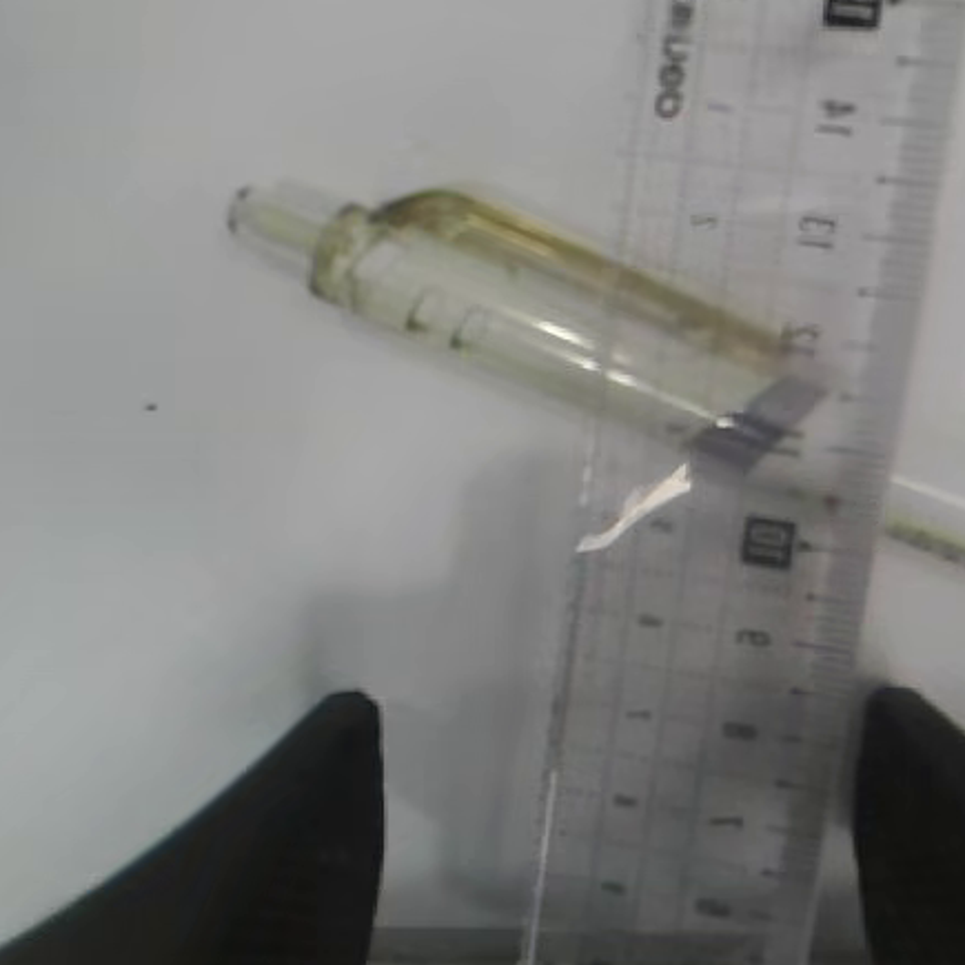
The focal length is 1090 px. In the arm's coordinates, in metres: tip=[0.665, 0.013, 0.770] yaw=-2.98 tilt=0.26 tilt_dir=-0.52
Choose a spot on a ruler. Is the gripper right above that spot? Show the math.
Ruler: at (790, 105)
Spot straight below the gripper: (626, 759)
Gap right in the image ~ 0.014 m
Gap up in the image ~ 0.070 m
Image right, in the arm's axes = (cos(yaw), sin(yaw)) = (cos(-2.98), sin(-2.98)) = (-0.987, -0.161)
Image up, in the arm's axes = (-sin(yaw), cos(yaw)) = (0.161, -0.987)
Move = gap right * image right + gap up * image up = 0.014 * (-0.987, -0.161) + 0.070 * (0.161, -0.987) = (-0.003, -0.071) m
Goal = tip + move = (0.665, 0.013) + (-0.003, -0.071) = (0.662, -0.058) m
Length of the move = sqrt((-0.003)**2 + (-0.071)**2) = 0.071 m
Lined up (within 0.02 m)? 0.071 >= 0.02, so no
